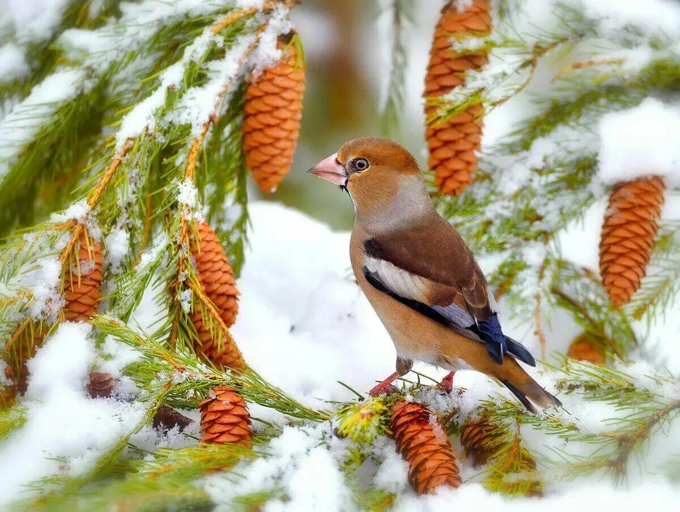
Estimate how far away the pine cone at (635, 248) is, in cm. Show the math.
Opposite edges: (644, 175), (615, 307)
True size ≈ 5.7 cm
Apparent size = √((644 - 615)² + (307 - 175)²) = 135 px
Focal length ≈ 7240 px
Depth = focal length · true size / apparent size = 7240 · 5.7 / 135 = 305.7 cm
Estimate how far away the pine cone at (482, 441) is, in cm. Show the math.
Opposite edges: (482, 417), (482, 465)
True size ≈ 2.0 cm
Apparent size = 465 - 417 = 48 px
Depth = focal length · true size / apparent size = 7240 · 2.0 / 48 = 301.7 cm
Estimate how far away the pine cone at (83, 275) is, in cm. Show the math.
Opposite edges: (86, 230), (77, 321)
True size ≈ 3.8 cm
Apparent size = √((86 - 77)² + (321 - 230)²) = 91 px
Depth = focal length · true size / apparent size = 7240 · 3.8 / 91 = 302.3 cm
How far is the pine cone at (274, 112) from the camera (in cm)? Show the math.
Opposite edges: (283, 34), (264, 192)
True size ≈ 6.7 cm
Apparent size = √((283 - 264)² + (192 - 34)²) = 159 px
Depth = focal length · true size / apparent size = 7240 · 6.7 / 159 = 305.1 cm
